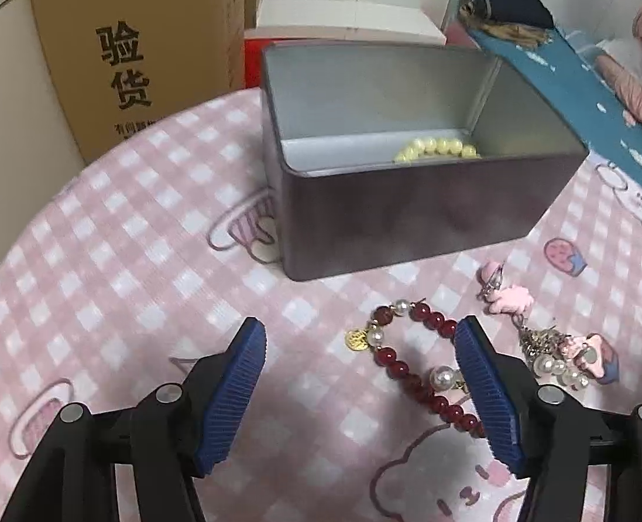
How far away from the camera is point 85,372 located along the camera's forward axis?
0.135 metres

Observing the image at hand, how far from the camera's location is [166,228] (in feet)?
0.581

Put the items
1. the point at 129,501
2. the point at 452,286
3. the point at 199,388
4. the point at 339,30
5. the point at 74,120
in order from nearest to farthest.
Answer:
the point at 199,388, the point at 129,501, the point at 452,286, the point at 74,120, the point at 339,30

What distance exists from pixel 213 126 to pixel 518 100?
0.191 metres

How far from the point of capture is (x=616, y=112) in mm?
868

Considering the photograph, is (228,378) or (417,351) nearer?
(228,378)

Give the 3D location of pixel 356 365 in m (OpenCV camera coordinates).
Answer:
(0.014, 0.044, 0.148)

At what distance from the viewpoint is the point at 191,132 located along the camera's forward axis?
21.5cm

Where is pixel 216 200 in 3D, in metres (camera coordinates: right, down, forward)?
(-0.057, -0.032, 0.188)

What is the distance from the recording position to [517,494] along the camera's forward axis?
116mm

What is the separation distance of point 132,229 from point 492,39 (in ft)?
4.328

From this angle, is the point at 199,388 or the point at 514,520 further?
the point at 514,520

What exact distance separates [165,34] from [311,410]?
29.57 inches

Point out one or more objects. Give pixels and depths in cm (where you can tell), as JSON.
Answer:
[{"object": "dark red bead bracelet", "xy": [422, 372]}, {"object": "silver metal tin", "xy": [422, 203], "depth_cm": 13.4}, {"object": "tall cardboard box", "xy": [141, 27], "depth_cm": 55.5}, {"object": "pale yellow bead bracelet", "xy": [436, 148]}, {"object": "pink checked round table", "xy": [100, 285], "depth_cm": 15.7}, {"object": "pink charm", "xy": [507, 299], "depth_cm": 15.9}]

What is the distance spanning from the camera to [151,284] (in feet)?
0.526

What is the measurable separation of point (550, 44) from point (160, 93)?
1.462 metres

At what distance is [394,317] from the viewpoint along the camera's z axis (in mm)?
161

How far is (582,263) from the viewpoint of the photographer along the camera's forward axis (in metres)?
0.181
